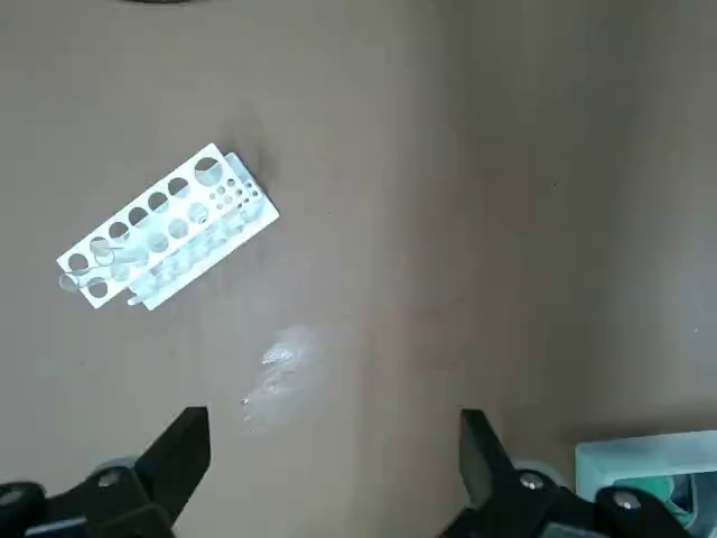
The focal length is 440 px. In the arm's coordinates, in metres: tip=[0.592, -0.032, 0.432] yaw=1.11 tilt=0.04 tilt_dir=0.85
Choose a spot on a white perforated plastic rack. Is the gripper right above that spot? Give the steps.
White perforated plastic rack: at (207, 206)
Where the gripper would land: (348, 269)
Gap right in the picture ≈ -0.151 m
Gap up in the picture ≈ 0.082 m
Picture right, in the arm's axes = (cos(yaw), sin(yaw)) = (cos(1.11), sin(1.11)) = (0.445, 0.896)
Picture up, in the arm's axes = (-sin(yaw), cos(yaw)) = (-0.896, 0.445)
Move = gap right * picture right + gap up * picture up = -0.151 * (0.445, 0.896) + 0.082 * (-0.896, 0.445) = (-0.141, -0.099) m
New position = tip + move = (0.592, -0.032) + (-0.141, -0.099) = (0.451, -0.131) m
Distance to move = sqrt((-0.141)^2 + (-0.099)^2) = 0.172 m
Lined up (within 0.02 m)? 0.172 >= 0.02, so no
